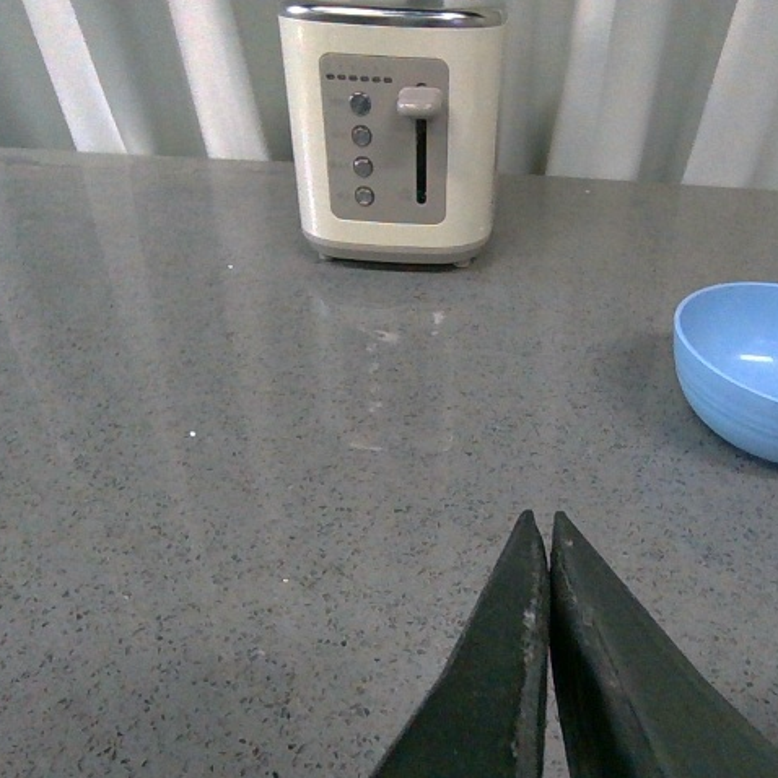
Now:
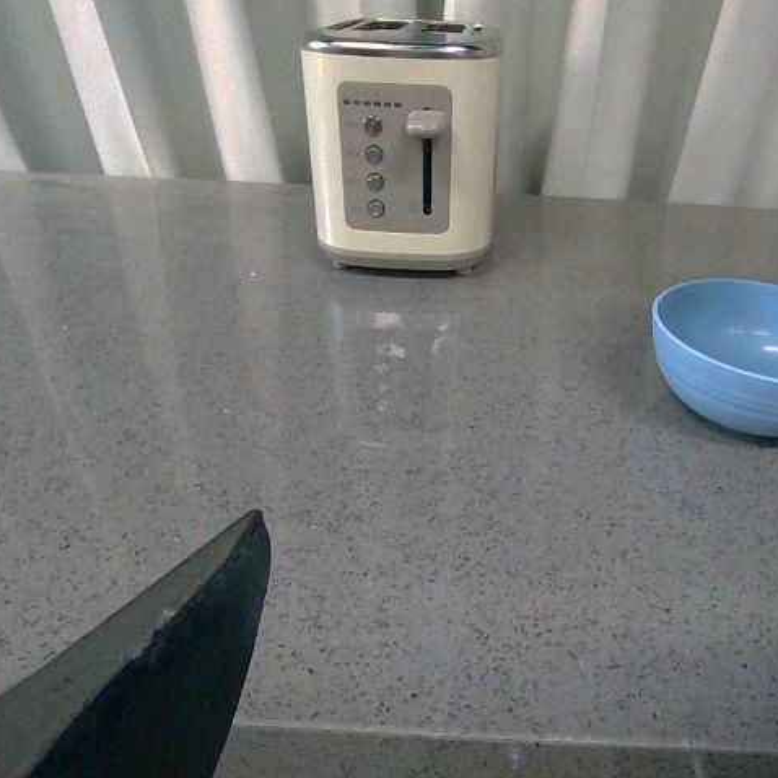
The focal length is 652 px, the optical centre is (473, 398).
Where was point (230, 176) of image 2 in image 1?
[211, 153]
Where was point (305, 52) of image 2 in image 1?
[283, 19]
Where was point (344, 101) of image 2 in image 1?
[327, 76]
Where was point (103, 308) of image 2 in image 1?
[63, 306]
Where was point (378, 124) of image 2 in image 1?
[366, 102]
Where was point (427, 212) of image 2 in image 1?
[421, 200]
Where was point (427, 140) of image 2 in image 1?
[420, 121]
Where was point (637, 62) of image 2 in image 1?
[651, 31]
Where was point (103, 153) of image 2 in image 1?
[73, 127]
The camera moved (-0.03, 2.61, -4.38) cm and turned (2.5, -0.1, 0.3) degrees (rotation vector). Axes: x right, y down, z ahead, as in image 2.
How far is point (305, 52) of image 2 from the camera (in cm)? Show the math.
Same point in image 1: (283, 19)
Lens distortion: small
Without the rotation = (283, 19) rotated by (-2.5, 0.1, -0.3) degrees = (287, 57)
Shift in x = 287 − 305 = -18 px
Pixels from centre = 287 − 473 = -186 px
Depth = (focal length × move right − pixels from centre × move ahead) ÷ shift = (652 × (-0.03) − (-186) × (-4.38)) ÷ (-18) = (-19.56 − 814.68) ÷ (-18) = -834.24 ÷ (-18) = 46.3 cm
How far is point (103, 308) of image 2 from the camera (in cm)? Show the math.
Same point in image 1: (63, 306)
Lens distortion: small
Without the rotation = (63, 306) rotated by (-2.5, 0.1, -0.3) degrees = (66, 337)
Shift in x = 66 − 103 = -37 px
Pixels from centre = 66 − 473 = -407 px
Depth = (focal length × move right − pixels from centre × move ahead) ÷ shift = (652 × (-0.03) − (-407) × (-4.38)) ÷ (-37) = (-19.56 − 1782.66) ÷ (-37) = -1802.22 ÷ (-37) = 48.7 cm
